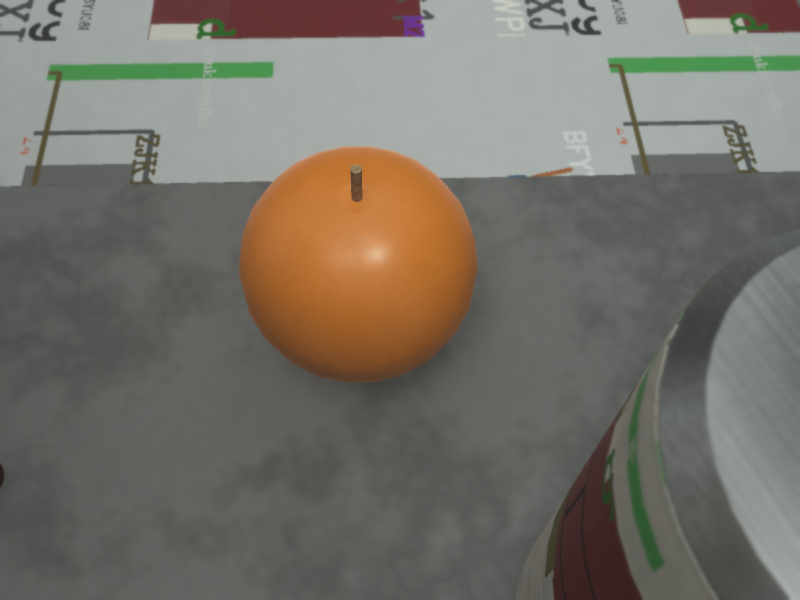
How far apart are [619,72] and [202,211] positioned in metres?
0.151

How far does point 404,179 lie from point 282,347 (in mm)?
50

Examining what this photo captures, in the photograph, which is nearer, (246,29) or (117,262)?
(117,262)

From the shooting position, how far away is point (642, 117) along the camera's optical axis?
0.909 feet

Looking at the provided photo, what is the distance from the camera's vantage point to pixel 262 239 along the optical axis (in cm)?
19.1

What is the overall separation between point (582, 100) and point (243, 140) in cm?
11.5

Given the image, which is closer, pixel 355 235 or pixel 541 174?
pixel 355 235

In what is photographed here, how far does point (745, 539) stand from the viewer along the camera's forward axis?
0.273 feet

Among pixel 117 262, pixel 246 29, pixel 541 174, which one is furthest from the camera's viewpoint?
pixel 246 29

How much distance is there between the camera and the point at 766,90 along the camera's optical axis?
0.935 feet

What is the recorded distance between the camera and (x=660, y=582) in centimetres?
9.7

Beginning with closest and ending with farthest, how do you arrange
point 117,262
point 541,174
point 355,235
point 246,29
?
point 355,235 → point 117,262 → point 541,174 → point 246,29

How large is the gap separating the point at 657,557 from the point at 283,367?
145 millimetres

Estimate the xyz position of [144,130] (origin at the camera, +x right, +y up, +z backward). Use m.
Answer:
(-0.083, 0.055, -0.269)

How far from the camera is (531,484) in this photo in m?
0.211

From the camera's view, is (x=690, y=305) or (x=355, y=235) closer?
(x=690, y=305)

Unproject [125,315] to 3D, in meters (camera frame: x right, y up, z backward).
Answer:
(-0.078, -0.004, -0.234)

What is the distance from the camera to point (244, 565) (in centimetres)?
19.9

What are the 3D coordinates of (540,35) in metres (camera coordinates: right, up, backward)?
(0.050, 0.095, -0.296)

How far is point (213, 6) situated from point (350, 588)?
21.1 cm

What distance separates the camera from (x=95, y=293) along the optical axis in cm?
23.7

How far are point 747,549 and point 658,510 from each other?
0.012 meters

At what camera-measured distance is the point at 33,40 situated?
0.947 feet
